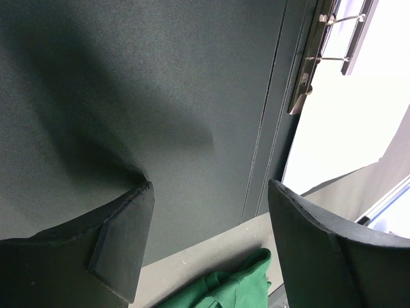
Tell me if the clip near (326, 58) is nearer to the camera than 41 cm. Yes.
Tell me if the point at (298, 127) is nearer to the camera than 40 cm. Yes.
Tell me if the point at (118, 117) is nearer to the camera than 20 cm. Yes.
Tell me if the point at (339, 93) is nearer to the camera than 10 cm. No.
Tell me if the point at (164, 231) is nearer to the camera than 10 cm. No.
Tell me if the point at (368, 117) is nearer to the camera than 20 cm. No.
